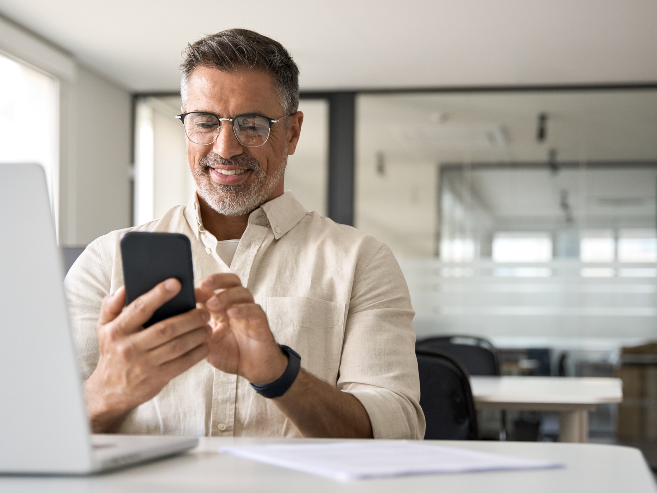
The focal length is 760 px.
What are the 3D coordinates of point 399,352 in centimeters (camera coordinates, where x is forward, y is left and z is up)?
(131, -12, -18)

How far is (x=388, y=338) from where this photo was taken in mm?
1325

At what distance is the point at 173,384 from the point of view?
133 cm

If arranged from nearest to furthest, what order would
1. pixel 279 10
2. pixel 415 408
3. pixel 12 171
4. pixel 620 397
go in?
pixel 12 171 < pixel 415 408 < pixel 620 397 < pixel 279 10

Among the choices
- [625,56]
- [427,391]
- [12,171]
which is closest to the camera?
[12,171]

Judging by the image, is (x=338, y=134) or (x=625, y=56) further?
(x=338, y=134)

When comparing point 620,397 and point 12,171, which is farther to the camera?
point 620,397

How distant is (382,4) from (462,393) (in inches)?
94.3

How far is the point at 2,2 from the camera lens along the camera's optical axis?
3.97 meters

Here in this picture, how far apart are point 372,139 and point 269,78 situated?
4.16 metres

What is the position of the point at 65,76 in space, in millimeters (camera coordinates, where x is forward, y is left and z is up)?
(4822, 1672, 1078)

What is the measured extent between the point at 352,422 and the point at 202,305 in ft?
1.11

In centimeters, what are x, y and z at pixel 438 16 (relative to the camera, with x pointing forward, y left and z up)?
(410, -59, 124)

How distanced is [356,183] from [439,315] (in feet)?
3.77

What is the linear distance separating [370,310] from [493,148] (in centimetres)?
427

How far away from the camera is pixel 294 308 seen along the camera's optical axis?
4.52 ft

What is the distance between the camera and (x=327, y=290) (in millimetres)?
1412

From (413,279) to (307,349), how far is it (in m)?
4.21

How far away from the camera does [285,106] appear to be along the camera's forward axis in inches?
61.9

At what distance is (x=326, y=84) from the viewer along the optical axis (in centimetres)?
552

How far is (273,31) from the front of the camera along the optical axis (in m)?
4.42

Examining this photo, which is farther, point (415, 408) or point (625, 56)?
point (625, 56)

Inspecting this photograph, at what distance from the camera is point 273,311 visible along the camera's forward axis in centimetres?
138
